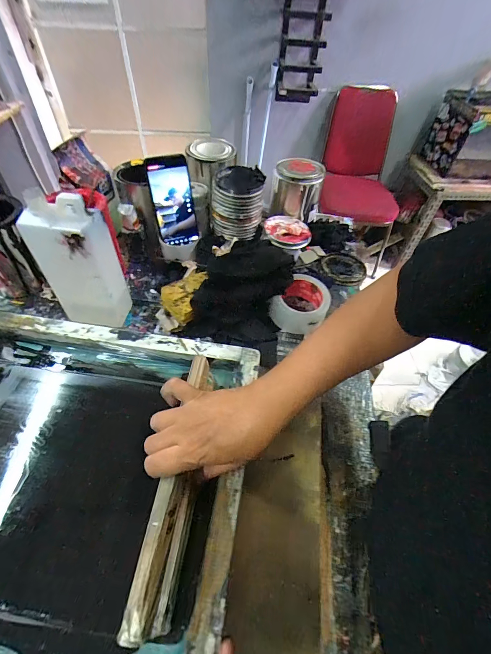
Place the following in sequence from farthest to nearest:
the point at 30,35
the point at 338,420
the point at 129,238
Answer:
the point at 30,35 > the point at 129,238 > the point at 338,420

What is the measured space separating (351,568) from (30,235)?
0.565 m

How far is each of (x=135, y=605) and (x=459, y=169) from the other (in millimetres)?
2175

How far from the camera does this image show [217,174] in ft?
1.986

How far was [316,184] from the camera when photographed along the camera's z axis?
0.648 metres

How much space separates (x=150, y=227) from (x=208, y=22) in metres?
1.262

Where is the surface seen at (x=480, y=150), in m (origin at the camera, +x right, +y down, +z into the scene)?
(1.204, -0.907, 1.604)

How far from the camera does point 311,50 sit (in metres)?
1.395

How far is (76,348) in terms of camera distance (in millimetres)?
505

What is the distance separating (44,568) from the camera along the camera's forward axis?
0.337 metres

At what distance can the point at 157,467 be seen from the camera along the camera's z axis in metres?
0.303

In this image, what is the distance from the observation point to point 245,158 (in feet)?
7.077

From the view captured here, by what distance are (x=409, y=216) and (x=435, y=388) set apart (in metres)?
1.119

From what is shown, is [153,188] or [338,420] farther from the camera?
[153,188]

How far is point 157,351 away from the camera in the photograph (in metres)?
0.489

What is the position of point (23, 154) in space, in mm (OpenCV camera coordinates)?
(-1175, -912, 1654)

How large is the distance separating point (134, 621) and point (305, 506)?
0.325 metres

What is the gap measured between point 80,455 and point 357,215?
1.611 meters

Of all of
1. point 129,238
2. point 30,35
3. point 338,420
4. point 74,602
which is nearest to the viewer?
point 74,602

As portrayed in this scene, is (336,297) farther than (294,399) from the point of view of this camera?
Yes

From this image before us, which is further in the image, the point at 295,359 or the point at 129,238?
the point at 129,238

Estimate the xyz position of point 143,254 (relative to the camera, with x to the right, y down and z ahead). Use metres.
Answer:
(-0.202, -0.143, 0.618)

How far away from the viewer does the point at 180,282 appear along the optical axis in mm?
549
